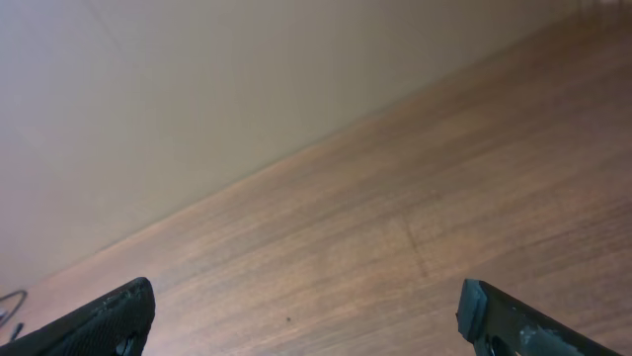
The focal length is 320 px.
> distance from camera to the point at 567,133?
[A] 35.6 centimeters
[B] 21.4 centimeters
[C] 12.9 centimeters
A
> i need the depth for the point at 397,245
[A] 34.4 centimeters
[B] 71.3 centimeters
A
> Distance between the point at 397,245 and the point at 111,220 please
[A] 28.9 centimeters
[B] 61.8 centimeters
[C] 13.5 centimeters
B
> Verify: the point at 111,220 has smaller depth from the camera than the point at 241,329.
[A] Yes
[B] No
B
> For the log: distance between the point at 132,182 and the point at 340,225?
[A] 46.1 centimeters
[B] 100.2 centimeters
A
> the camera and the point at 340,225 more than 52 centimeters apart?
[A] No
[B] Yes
A
